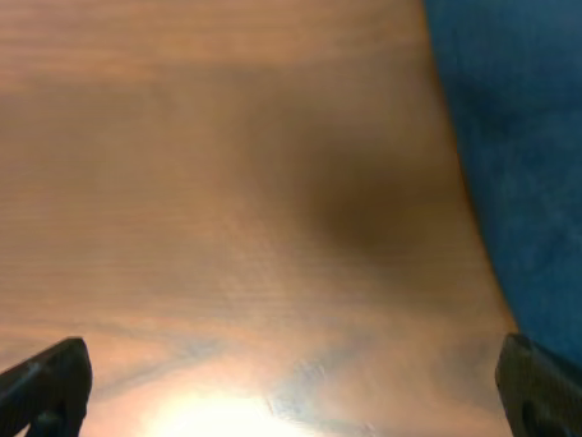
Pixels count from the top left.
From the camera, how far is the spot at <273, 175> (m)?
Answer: 0.253 m
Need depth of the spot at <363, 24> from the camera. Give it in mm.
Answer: 268 mm
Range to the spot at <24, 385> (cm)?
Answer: 7.2 cm
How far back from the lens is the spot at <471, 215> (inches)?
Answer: 9.3 in
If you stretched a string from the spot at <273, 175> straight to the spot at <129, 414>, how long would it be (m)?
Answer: 0.161 m
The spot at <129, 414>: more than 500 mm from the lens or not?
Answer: no
